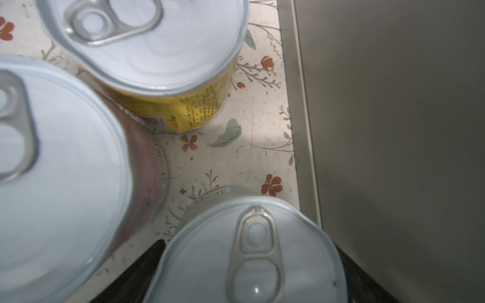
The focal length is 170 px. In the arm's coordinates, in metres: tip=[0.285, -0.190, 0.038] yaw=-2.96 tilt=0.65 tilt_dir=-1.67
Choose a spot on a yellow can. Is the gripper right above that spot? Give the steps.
Yellow can: pixel (157, 52)
Spot straight below the gripper: (241, 250)
Gap right in the picture ≈ -0.040 m
Gap up in the picture ≈ 0.081 m
Picture right, in the arm's axes = (cos(yaw), sin(yaw)) = (cos(-2.96), sin(-2.96)) = (-0.984, -0.181)
Picture up, in the arm's axes = (-sin(yaw), cos(yaw)) = (0.181, -0.984)
Move = gap right × picture right + gap up × picture up = -0.040 × (-0.984, -0.181) + 0.081 × (0.181, -0.984) = (0.054, -0.072) m
New position = tip + move = (0.285, -0.190) + (0.054, -0.072) = (0.339, -0.262) m
Length of the move = √(0.054² + (-0.072)²) = 0.090 m
Lined up (within 0.02 m)? 0.090 ≥ 0.02, so no
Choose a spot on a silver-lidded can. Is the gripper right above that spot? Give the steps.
Silver-lidded can: pixel (249, 262)
Spot straight below the gripper: (241, 250)
Gap right in the picture ≈ -0.005 m (measured in the arm's xy plane; from this camera angle, the point appears right of the landing spot)
Gap up in the picture ≈ 0.008 m (measured in the arm's xy plane; from this camera angle, the point appears below the landing spot)
Picture right, in the arm's axes = (cos(yaw), sin(yaw)) = (cos(-2.96), sin(-2.96)) = (-0.984, -0.181)
Picture up, in the arm's axes = (-sin(yaw), cos(yaw)) = (0.181, -0.984)
Move = gap right × picture right + gap up × picture up = -0.005 × (-0.984, -0.181) + 0.008 × (0.181, -0.984) = (0.006, -0.007) m
New position = tip + move = (0.285, -0.190) + (0.006, -0.007) = (0.291, -0.197) m
Length of the move = √(0.006² + (-0.007)²) = 0.009 m
Lined up (within 0.02 m)? 0.009 < 0.02, so yes
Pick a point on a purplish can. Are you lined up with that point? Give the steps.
Purplish can: pixel (52, 171)
Spot straight below the gripper: (241, 250)
Gap right in the picture ≈ -0.067 m
Gap up in the picture ≈ 0.039 m
Picture right, in the arm's axes = (cos(yaw), sin(yaw)) = (cos(-2.96), sin(-2.96)) = (-0.984, -0.181)
Picture up, in the arm's axes = (-sin(yaw), cos(yaw)) = (0.181, -0.984)
Move = gap right × picture right + gap up × picture up = -0.067 × (-0.984, -0.181) + 0.039 × (0.181, -0.984) = (0.073, -0.026) m
New position = tip + move = (0.285, -0.190) + (0.073, -0.026) = (0.358, -0.216) m
Length of the move = √(0.073² + (-0.026)²) = 0.077 m
Lined up (within 0.02 m)? 0.077 ≥ 0.02, so no
